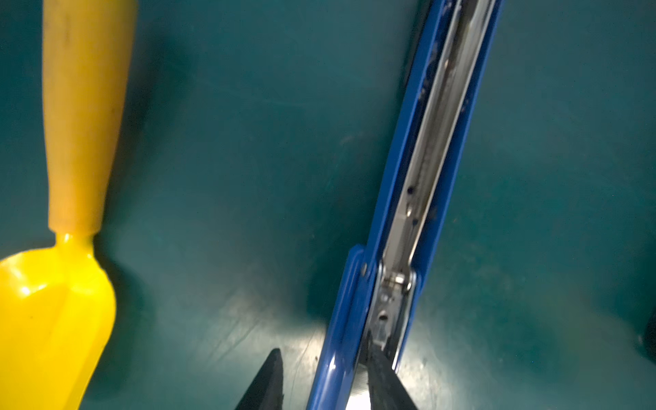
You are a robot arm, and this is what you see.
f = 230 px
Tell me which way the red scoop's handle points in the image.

The scoop is yellow; its handle points up.

What's the range from the camera to pixel (x=542, y=304)? (in cm) Use a full sentence.

In camera coordinates, pixel (x=542, y=304) has a depth of 12.0cm.

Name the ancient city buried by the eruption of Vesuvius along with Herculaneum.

Pompeii.

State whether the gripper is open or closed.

Open.

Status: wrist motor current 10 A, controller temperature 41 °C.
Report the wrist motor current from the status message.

The wrist motor current is 10 A.

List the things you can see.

A scoop, a long blue and metal tool like a stapler, the gripper's dark fingertips and a dark object at the right edge are on or over a green surface.

distance from camera to pixel (x=59, y=257)? (in cm) Use a full sentence.

Pixel (x=59, y=257) lies at roughly 11.0cm from the camera.

